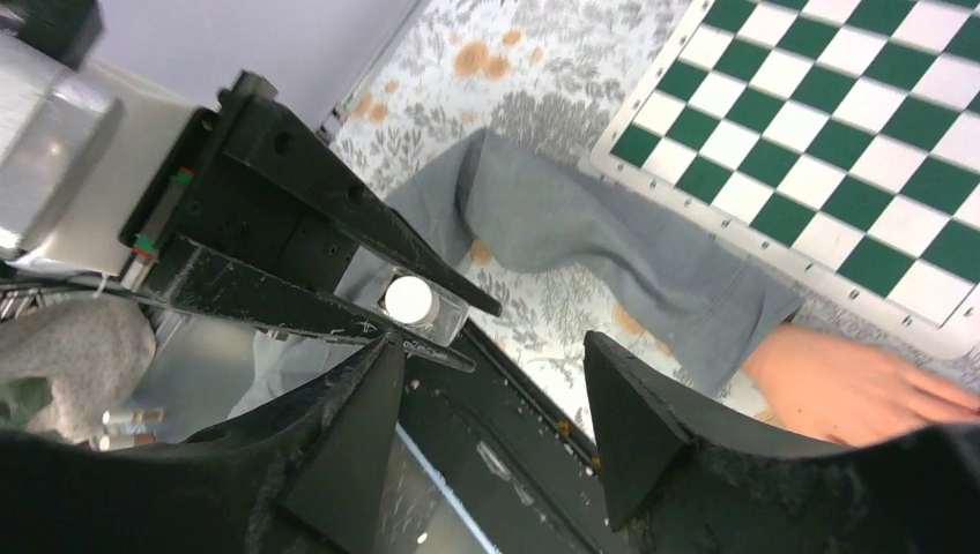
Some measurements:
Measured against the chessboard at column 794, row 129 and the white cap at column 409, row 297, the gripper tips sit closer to the white cap.
